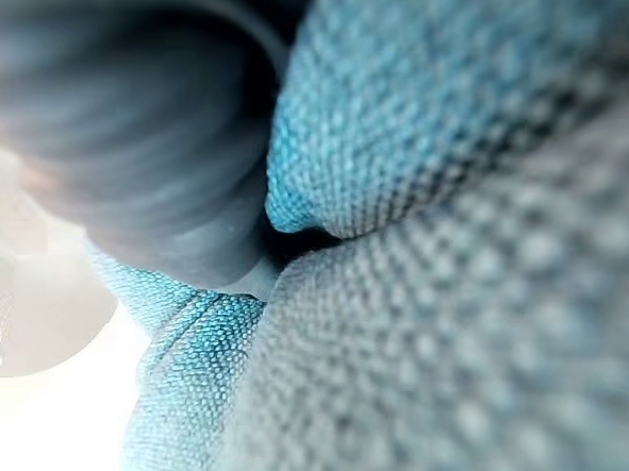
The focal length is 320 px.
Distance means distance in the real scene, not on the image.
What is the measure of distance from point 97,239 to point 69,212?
10mm

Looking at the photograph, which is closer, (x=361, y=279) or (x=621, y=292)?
(x=621, y=292)

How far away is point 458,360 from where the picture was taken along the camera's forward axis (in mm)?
35

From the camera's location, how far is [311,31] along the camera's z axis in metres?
0.039

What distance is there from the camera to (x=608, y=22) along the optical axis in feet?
0.093

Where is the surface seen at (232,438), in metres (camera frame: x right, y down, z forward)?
(-0.016, 0.039, 0.060)

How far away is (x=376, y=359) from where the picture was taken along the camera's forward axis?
0.138ft

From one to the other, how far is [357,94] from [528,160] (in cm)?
2.1

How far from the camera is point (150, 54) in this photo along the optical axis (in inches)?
1.46

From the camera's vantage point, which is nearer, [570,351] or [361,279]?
[570,351]

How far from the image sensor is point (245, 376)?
0.065 m

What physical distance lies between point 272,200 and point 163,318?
0.054 meters

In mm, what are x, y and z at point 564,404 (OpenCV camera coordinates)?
(22, 15, 28)

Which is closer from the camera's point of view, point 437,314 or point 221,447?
point 437,314

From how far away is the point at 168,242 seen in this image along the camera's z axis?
0.061 meters

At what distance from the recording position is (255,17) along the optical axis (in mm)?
39

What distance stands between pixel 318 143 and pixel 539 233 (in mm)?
29

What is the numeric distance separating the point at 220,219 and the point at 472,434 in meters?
0.049

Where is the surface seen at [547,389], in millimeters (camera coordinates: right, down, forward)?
(21, 14, 29)

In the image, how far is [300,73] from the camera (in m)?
0.043
